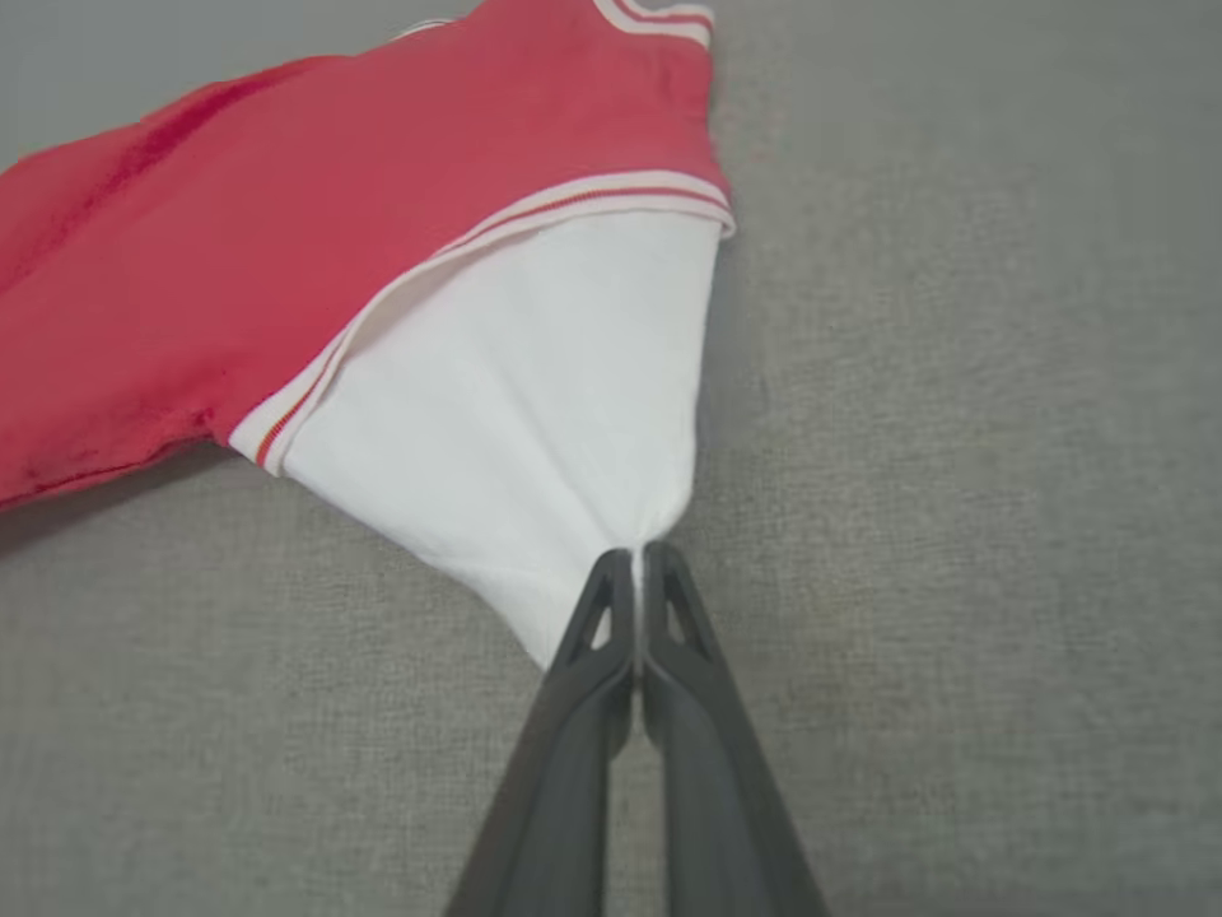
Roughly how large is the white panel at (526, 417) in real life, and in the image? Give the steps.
Physical size ≈ 10.9 cm
Endpoints: (420, 559), (680, 214)
Apparent size = √((680 − 420)² + (559 − 214)²) = 432 px
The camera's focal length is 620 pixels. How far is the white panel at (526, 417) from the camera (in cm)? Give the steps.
Depth = focal length × physical size / apparent size = 620 × 10.9 / 432 = 15.6 cm
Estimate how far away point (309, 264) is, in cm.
20.5
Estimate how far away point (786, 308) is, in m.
0.156
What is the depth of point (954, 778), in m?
0.114
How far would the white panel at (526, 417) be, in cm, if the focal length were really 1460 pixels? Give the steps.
Depth = focal length × physical size / apparent size = 1460 × 10.9 / 432 = 36.8 cm
